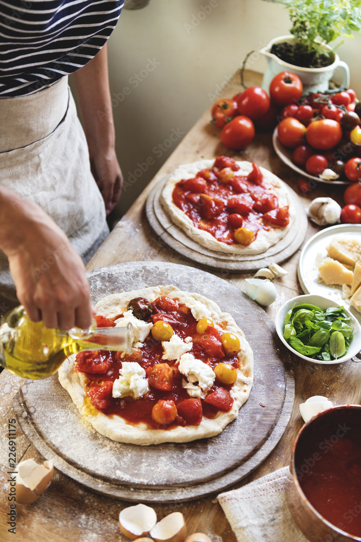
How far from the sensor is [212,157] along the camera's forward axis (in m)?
2.78

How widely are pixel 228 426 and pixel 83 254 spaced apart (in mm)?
1268

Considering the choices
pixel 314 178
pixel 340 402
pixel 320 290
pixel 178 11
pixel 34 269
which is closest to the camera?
pixel 34 269

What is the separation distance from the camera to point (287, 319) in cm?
183

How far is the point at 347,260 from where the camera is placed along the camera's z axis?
7.07 ft

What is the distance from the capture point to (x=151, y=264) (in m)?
2.04

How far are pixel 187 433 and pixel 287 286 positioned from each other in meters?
0.96

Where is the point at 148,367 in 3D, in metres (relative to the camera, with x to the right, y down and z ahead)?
(-0.13, 0.37, 1.64)

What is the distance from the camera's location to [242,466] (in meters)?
1.45

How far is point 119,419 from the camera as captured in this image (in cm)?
150

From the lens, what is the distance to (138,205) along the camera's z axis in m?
2.41

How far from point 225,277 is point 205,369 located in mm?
641

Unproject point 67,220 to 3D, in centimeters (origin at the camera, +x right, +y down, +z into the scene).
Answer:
(-60, -27, 223)

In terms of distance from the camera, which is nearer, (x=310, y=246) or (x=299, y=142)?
(x=310, y=246)

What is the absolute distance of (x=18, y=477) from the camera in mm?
1296

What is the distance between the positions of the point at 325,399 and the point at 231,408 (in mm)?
362

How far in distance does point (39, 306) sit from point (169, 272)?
3.19ft

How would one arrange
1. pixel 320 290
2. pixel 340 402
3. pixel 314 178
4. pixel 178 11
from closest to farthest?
pixel 340 402
pixel 320 290
pixel 314 178
pixel 178 11

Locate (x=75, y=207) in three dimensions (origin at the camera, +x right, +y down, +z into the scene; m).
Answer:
(-0.56, -0.34, 2.23)

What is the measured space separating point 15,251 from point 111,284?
0.81 metres

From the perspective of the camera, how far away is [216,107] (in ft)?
9.60

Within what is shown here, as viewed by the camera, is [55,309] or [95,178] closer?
[55,309]

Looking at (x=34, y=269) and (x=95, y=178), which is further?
(x=95, y=178)
